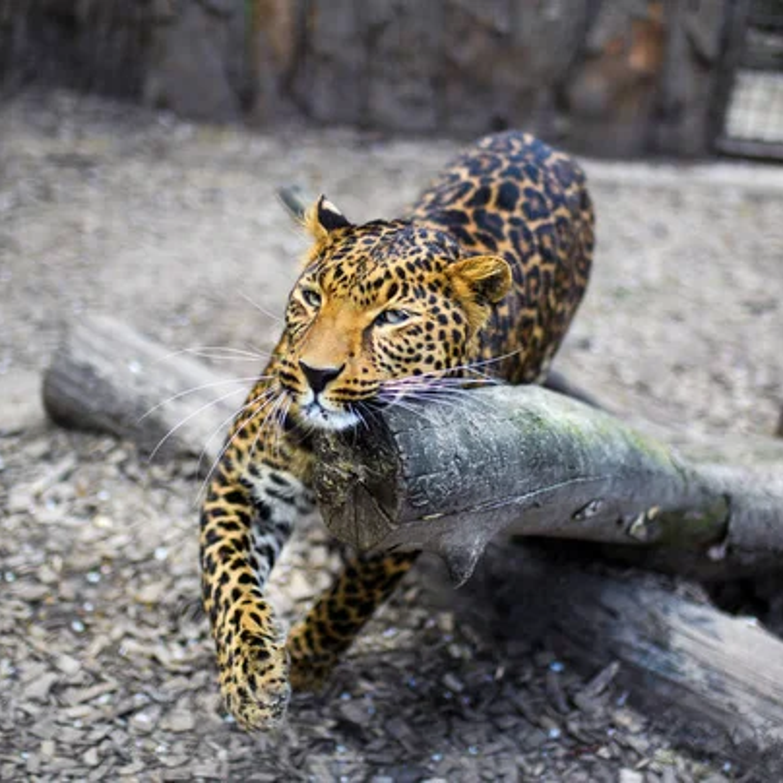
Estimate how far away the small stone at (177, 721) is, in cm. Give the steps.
Edges: (160, 721), (196, 721)
True size ~ 11.9 cm
Apparent size = 196 - 160 = 36 px
Focal length ~ 1160 px
Distance = focal length * true size / apparent size = 1160 * 11.9 / 36 = 383.4 cm
